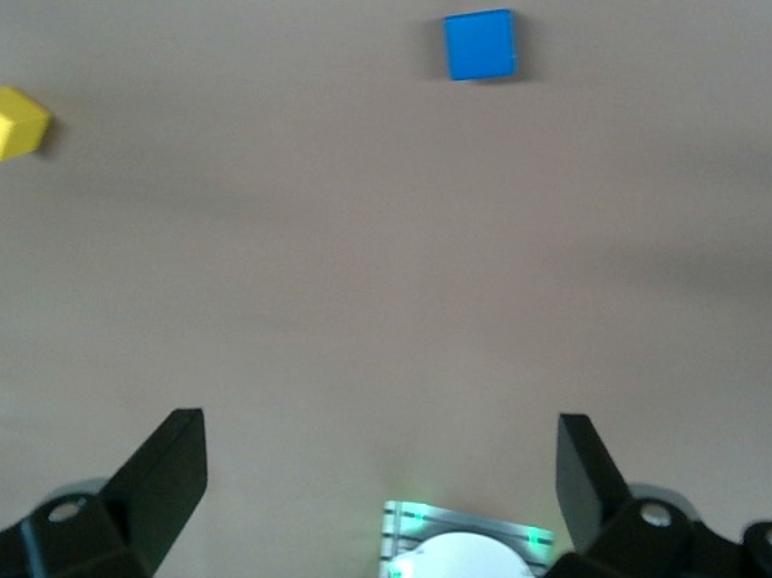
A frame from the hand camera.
Question: How far are the fingers' ends from the blue cube located at column 480, row 36? No need to be exact. Tell me briefly.
Answer: Around 36 cm, I'd say.

